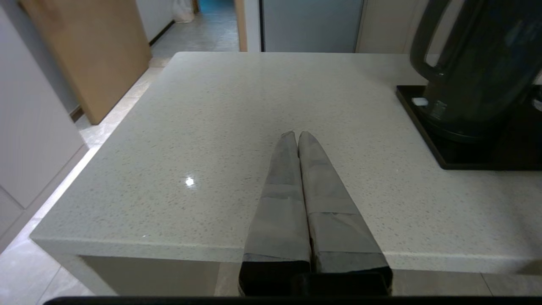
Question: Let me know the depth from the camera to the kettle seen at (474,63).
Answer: 0.40 m

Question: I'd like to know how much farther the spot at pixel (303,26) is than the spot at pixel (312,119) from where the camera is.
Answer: 1.31 m

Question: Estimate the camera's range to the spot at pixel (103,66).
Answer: 2.17 m

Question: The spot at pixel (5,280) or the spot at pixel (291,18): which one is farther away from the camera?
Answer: the spot at pixel (291,18)

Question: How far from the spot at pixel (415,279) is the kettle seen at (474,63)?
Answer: 0.96 m

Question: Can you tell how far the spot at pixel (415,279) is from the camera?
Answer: 1.07 m

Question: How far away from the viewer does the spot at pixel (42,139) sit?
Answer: 1.54 m

